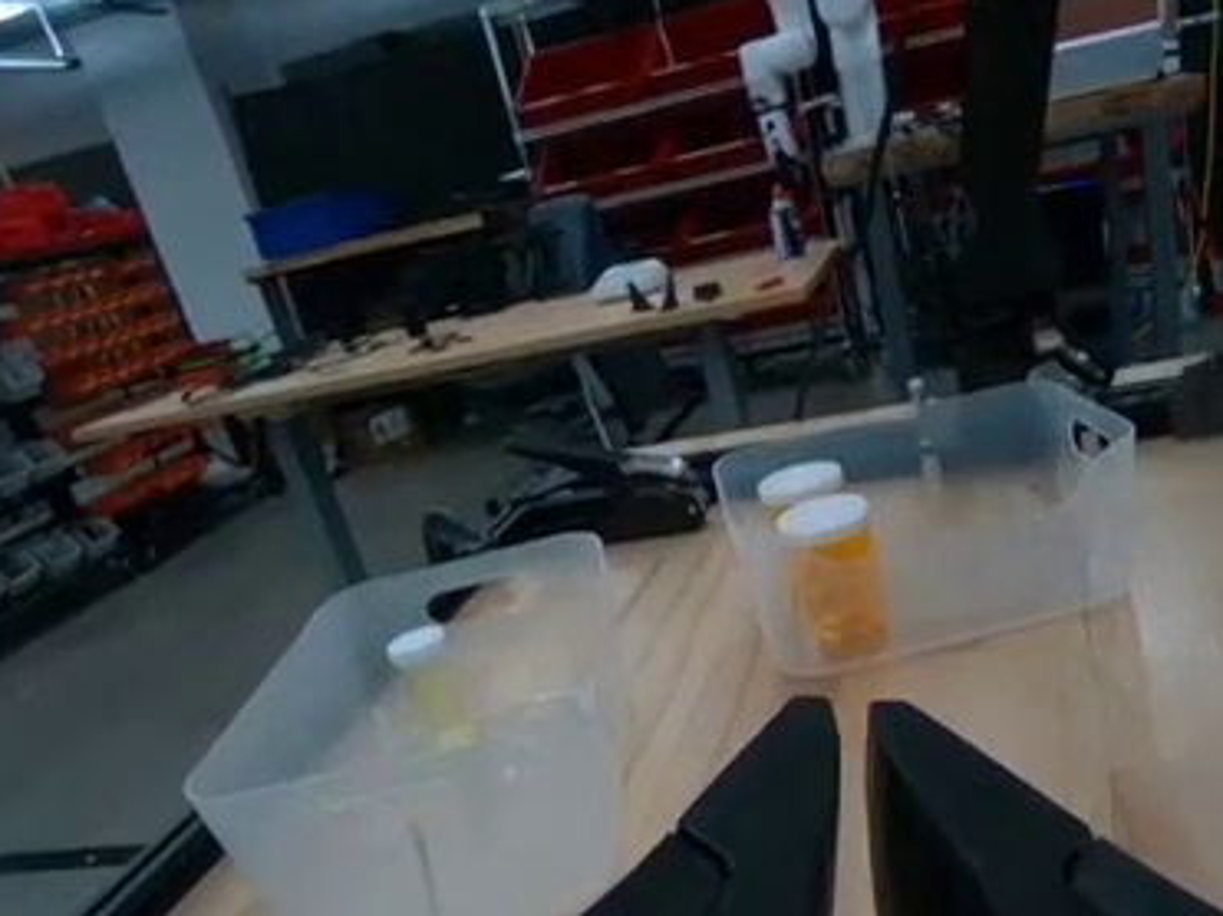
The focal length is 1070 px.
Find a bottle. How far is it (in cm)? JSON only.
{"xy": [838, 581], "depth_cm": 50.8}
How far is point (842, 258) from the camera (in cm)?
269.3
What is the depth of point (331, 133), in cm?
467.2
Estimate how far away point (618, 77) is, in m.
3.669
